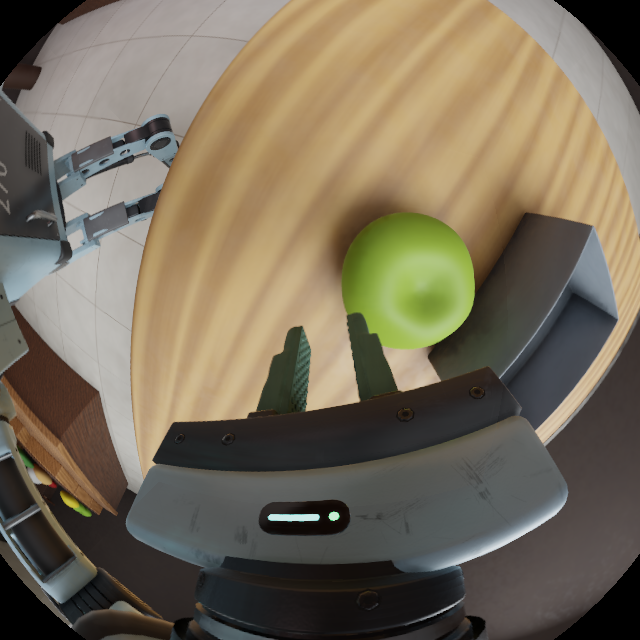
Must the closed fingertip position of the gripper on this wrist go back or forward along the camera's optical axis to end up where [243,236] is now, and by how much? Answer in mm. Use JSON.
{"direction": "forward", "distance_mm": 59}

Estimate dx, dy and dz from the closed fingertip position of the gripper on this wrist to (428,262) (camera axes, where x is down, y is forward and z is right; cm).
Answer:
(-4.9, 0.1, 7.1)

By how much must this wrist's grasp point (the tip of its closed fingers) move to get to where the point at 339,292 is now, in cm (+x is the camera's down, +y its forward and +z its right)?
(-3.6, 8.3, 1.4)

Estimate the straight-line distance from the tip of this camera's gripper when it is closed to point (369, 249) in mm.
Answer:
64

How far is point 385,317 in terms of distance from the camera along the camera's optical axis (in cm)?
16.7

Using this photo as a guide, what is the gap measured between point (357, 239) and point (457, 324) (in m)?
0.10

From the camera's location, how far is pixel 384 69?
0.430ft

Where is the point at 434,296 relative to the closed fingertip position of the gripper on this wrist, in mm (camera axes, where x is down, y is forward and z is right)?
(-26, 16, 83)

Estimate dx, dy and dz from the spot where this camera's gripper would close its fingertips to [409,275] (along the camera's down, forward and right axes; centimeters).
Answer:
(-4.0, 0.7, 5.8)

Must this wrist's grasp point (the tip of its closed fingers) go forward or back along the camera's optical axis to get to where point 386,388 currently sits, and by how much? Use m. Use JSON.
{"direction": "back", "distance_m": 0.071}

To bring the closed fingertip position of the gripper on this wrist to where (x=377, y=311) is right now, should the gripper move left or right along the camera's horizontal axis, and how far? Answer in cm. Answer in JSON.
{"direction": "right", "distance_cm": 3.6}

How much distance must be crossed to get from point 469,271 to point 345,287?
99mm

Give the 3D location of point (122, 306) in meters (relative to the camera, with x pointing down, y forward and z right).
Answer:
(-0.085, 1.146, -1.247)

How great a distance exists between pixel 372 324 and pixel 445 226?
0.10 m

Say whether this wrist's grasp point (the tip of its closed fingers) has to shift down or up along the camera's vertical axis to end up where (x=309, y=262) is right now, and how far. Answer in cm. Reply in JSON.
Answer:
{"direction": "up", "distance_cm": 6.3}

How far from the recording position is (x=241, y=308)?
24.4 cm

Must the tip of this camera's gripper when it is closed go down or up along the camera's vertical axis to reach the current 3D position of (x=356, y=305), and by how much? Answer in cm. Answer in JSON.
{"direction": "up", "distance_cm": 1.9}

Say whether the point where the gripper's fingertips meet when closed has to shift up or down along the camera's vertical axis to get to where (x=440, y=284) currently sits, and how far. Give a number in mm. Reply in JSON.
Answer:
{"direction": "up", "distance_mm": 35}

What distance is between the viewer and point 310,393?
29.4cm

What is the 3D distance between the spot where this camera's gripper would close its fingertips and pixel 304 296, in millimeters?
93
